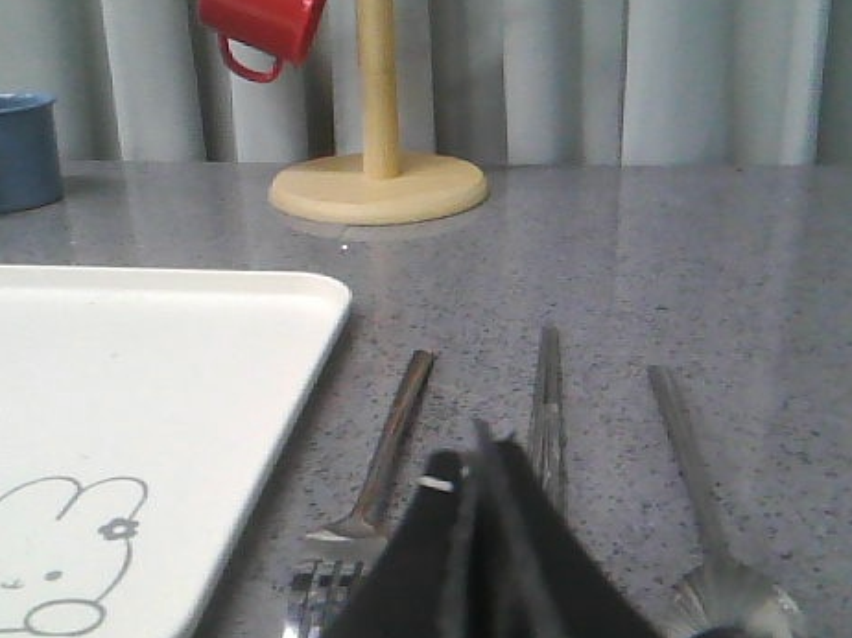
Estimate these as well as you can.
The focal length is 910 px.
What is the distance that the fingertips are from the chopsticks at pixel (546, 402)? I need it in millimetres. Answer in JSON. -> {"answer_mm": 235}
